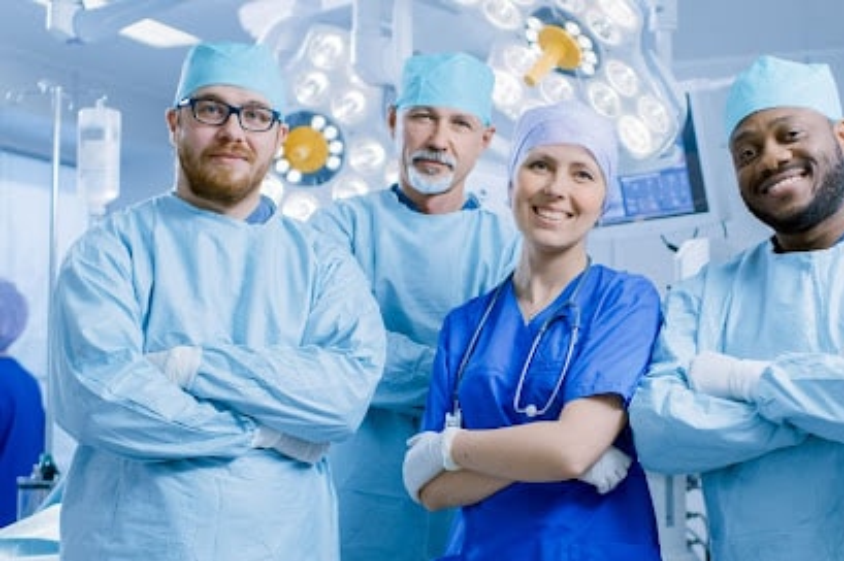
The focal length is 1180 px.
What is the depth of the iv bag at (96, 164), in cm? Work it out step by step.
Edge pixels: (100, 98), (97, 217)
Physical size ≈ 34.2 cm
Apparent size = √((100 - 97)² + (217 - 98)²) = 119 px
Depth = focal length · physical size / apparent size = 1180 · 34.2 / 119 = 339.1 cm
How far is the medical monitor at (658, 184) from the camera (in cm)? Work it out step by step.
Edge pixels: (687, 94), (687, 215)
Physical size ≈ 27.9 cm
Apparent size = 215 - 94 = 121 px
Depth = focal length · physical size / apparent size = 1180 · 27.9 / 121 = 272.1 cm
